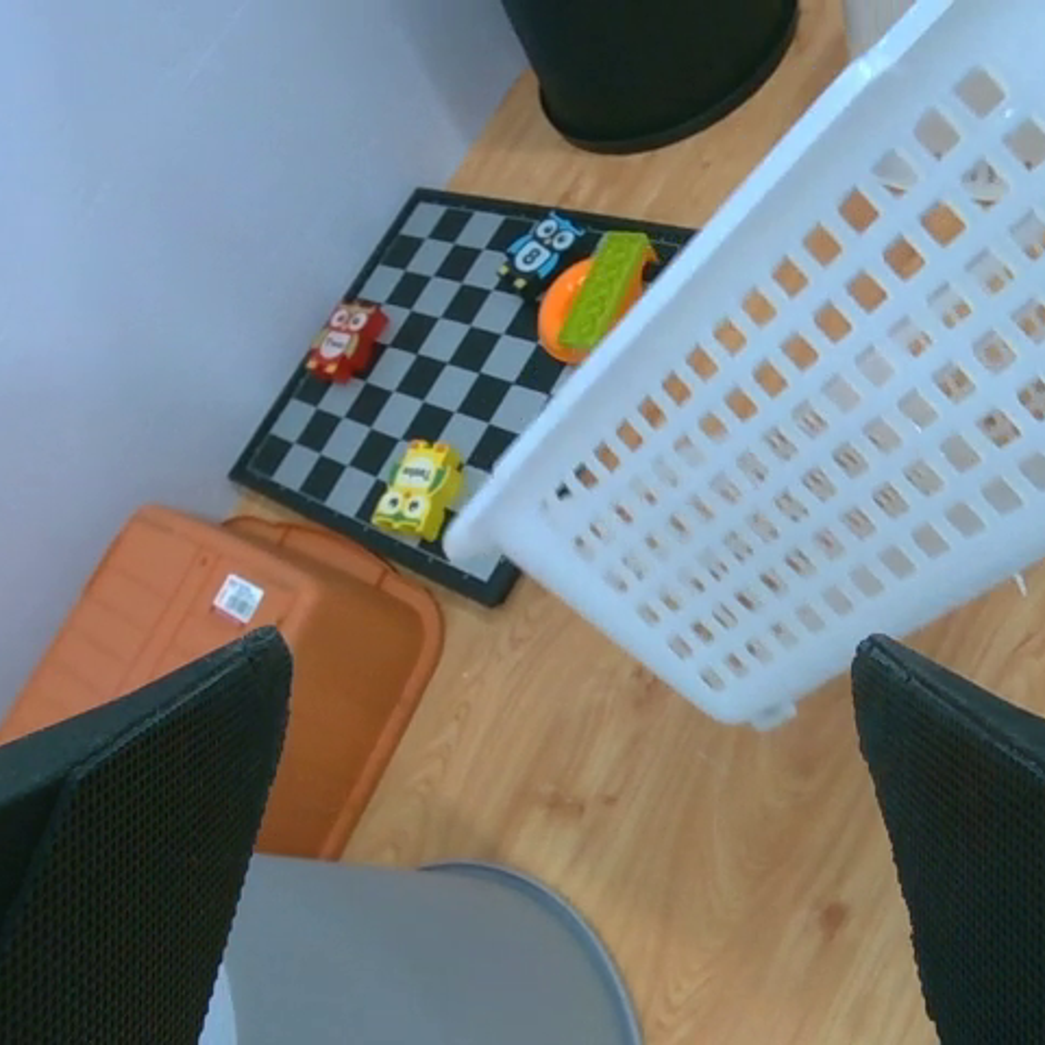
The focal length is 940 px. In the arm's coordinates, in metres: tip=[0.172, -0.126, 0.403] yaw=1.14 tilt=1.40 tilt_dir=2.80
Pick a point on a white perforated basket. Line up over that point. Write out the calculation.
White perforated basket: at (1019, 299)
Where the gripper would land: (929, 922)
Error right in the image: about 0.080 m
Error up in the image: about 0.081 m
Image right, in the arm's axes = (cos(yaw), sin(yaw)) = (cos(1.14), sin(1.14)) = (0.418, 0.909)
Image up, in the arm's axes = (-sin(yaw), cos(yaw)) = (-0.909, 0.418)
Move = error right * image right + error up * image up = 0.080 * (0.418, 0.909) + 0.081 * (-0.909, 0.418) = (-0.040, 0.107) m
Goal = tip + move = (0.172, -0.126) + (-0.040, 0.107) = (0.132, -0.019) m
Length of the move = sqrt((-0.040)^2 + 0.107^2) = 0.114 m
Already lined up (within 0.02 m)? 0.114 >= 0.02, so no
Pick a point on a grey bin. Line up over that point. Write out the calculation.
Grey bin: at (436, 956)
Where the gripper would land: (929, 922)
Error right in the image: about -0.189 m
Error up in the image: about -0.023 m
Image right, in the arm's axes = (cos(yaw), sin(yaw)) = (cos(1.14), sin(1.14)) = (0.418, 0.909)
Image up, in the arm's axes = (-sin(yaw), cos(yaw)) = (-0.909, 0.418)
Move = error right * image right + error up * image up = -0.189 * (0.418, 0.909) + (-0.023) * (-0.909, 0.418) = (-0.058, -0.181) m
Goal = tip + move = (0.172, -0.126) + (-0.058, -0.181) = (0.114, -0.307) m
Length of the move = sqrt((-0.058)^2 + (-0.181)^2) = 0.190 m
Already lined up (within 0.02 m)? 0.190 >= 0.02, so no
